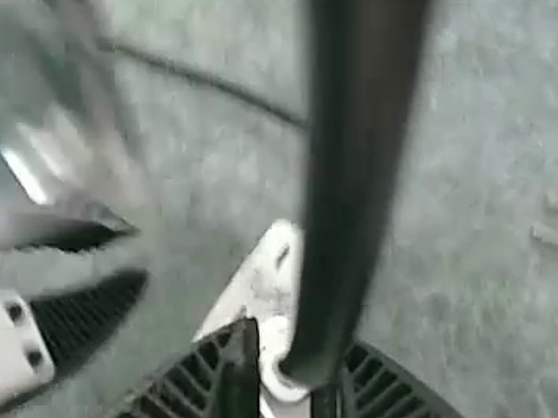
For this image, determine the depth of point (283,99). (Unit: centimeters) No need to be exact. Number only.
25
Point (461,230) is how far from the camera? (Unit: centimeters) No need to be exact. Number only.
23
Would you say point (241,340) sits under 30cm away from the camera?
yes
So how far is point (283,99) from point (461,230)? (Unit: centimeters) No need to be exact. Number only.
8
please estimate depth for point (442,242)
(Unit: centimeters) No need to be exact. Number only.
23
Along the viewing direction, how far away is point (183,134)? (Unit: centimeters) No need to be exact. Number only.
25
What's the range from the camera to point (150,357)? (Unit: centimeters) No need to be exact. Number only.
23
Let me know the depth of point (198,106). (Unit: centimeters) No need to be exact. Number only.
25
